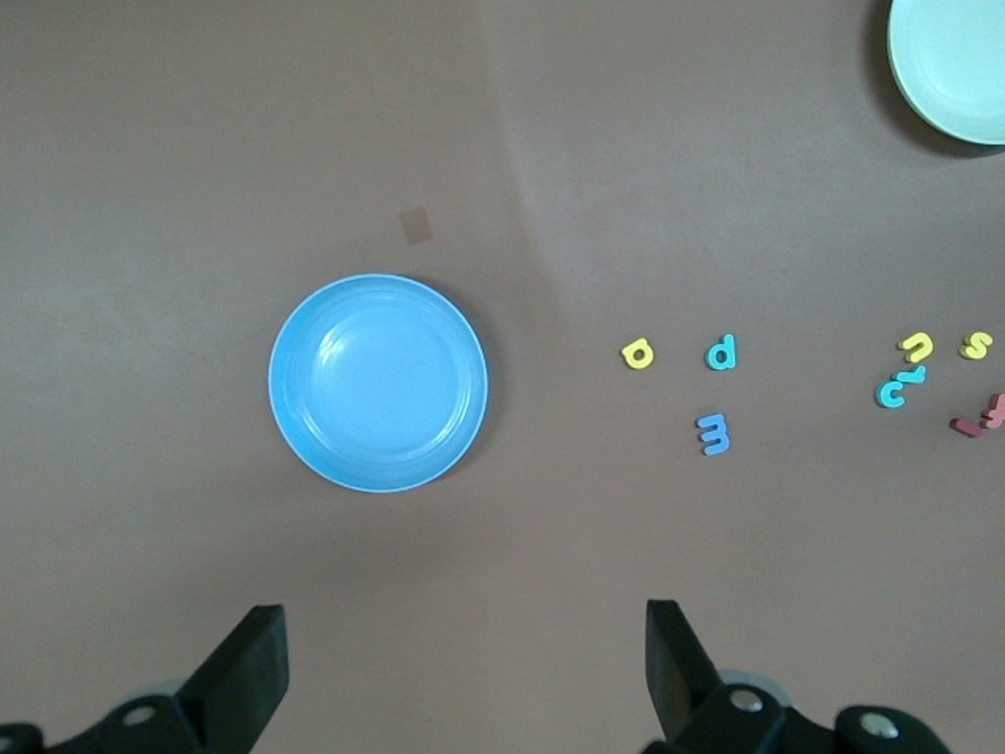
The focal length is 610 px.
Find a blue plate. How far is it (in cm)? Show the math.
Location: (379, 376)
Edge pixels: (300, 305), (456, 461)
Size in the image = √((456 - 300)² + (461 - 305)²) = 221 px
Physical size ≈ 19.8 cm
Distance = focal length · physical size / size in the image = 610 · 19.8 / 221 = 54.7 cm
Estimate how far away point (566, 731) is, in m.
0.608
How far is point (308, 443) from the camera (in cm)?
56.3
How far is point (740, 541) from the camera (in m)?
0.582
